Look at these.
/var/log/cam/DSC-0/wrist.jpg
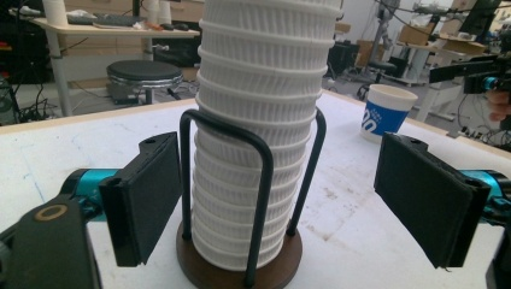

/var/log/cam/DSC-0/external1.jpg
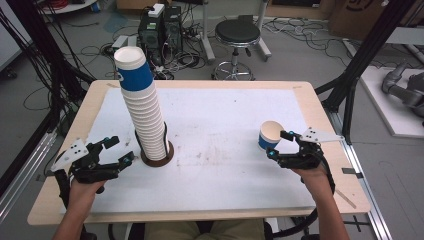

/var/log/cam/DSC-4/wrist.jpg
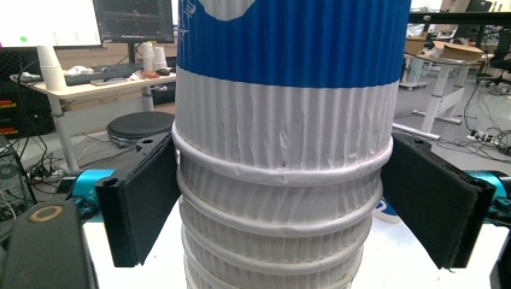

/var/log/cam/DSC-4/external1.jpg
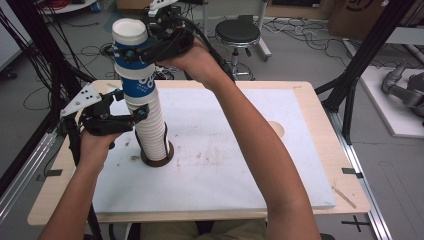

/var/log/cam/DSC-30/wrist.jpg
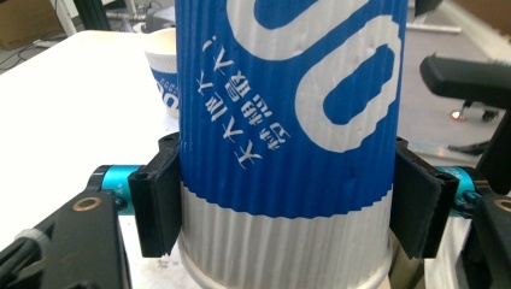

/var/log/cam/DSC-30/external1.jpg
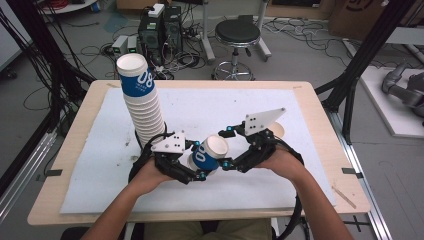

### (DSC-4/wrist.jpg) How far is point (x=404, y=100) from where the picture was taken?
About 148.0 inches.

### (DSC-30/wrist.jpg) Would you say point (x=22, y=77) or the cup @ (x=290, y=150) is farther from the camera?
Point (x=22, y=77).

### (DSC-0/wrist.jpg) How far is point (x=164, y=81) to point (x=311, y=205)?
About 38.8 inches.

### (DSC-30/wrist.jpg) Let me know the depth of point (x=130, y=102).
About 14.3 inches.

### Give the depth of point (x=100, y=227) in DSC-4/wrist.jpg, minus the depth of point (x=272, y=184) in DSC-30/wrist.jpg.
13.9 inches.

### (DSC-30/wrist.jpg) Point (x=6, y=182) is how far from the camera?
About 10.2 inches.

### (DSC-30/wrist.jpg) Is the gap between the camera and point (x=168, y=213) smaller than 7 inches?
Yep.

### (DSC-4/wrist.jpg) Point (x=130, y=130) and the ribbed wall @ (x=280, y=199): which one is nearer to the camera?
The ribbed wall @ (x=280, y=199).

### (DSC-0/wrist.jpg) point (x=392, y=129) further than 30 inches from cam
Nope.

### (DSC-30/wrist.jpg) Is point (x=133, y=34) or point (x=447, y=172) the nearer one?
Point (x=447, y=172).

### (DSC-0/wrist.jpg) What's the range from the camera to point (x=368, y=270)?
About 8.9 inches.

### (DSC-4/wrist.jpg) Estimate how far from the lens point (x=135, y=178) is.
About 2.6 inches.

